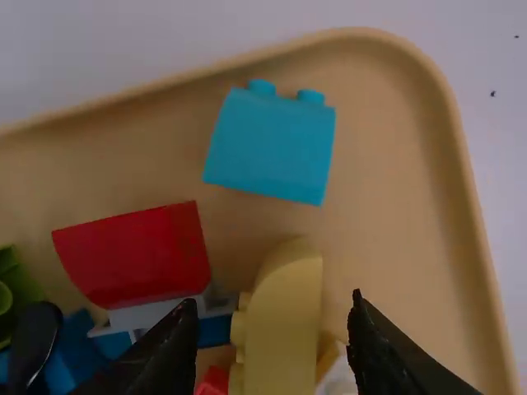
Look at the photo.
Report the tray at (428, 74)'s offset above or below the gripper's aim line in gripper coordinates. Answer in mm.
Up: 64 millimetres.

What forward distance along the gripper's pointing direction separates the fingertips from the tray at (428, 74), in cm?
4.1 centimetres.

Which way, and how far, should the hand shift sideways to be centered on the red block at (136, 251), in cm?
Left: 3.9 centimetres.

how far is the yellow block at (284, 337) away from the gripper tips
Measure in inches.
0.3 inches.

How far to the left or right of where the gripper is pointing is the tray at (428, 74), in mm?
Right: 51 millimetres.

